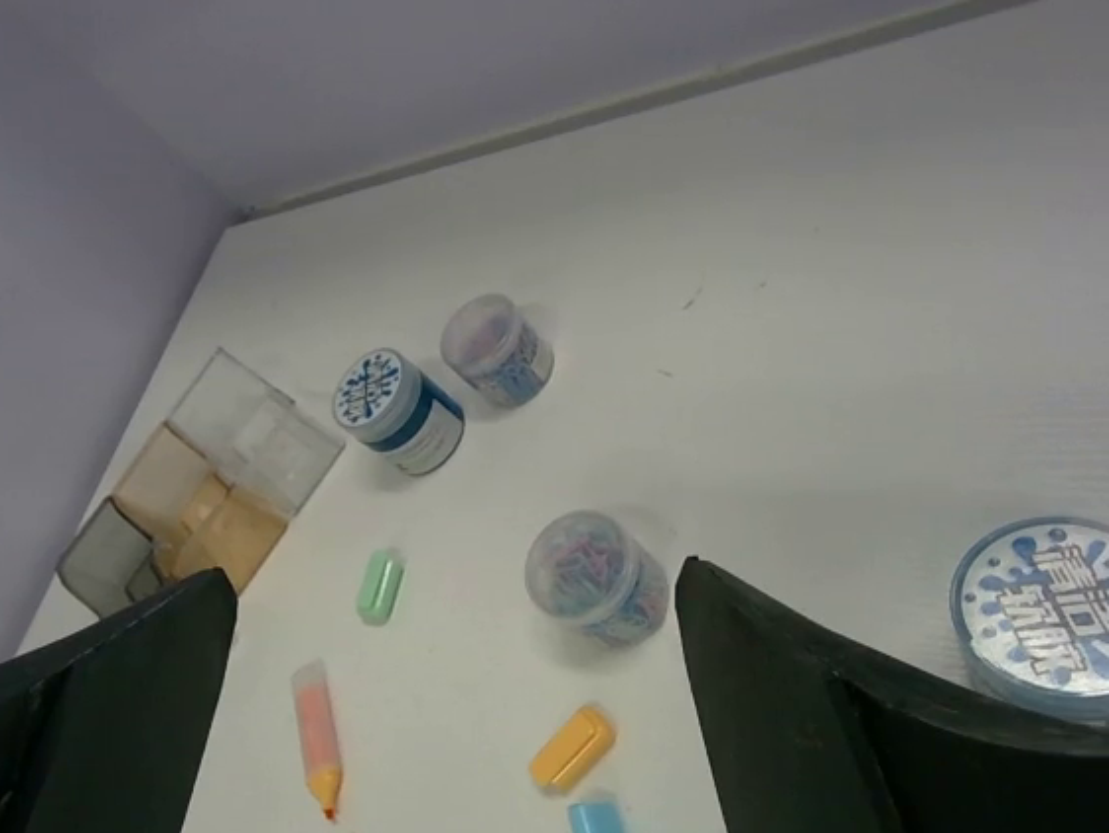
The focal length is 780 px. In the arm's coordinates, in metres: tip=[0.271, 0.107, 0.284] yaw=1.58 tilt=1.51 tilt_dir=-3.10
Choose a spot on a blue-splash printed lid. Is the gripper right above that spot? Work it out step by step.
Blue-splash printed lid: pixel (1033, 583)
Going straight down, the gripper lands at: (813, 825)
Error right in the image ≈ 0.104 m
Error up in the image ≈ 0.051 m
Image right, in the arm's axes = (cos(yaw), sin(yaw)) = (cos(1.58), sin(1.58)) = (-0.009, 1.000)
Image up, in the arm's axes = (-sin(yaw), cos(yaw)) = (-1.000, -0.009)
Move = error right × image right + error up × image up = 0.104 × (-0.009, 1.000) + 0.051 × (-1.000, -0.009) = (-0.052, 0.104) m
New position = tip + move = (0.271, 0.107) + (-0.052, 0.104) = (0.219, 0.211) m
Distance to move = √((-0.052)² + 0.104²) = 0.116 m
Lined up (within 0.02 m)? 0.116 ≥ 0.02, so no
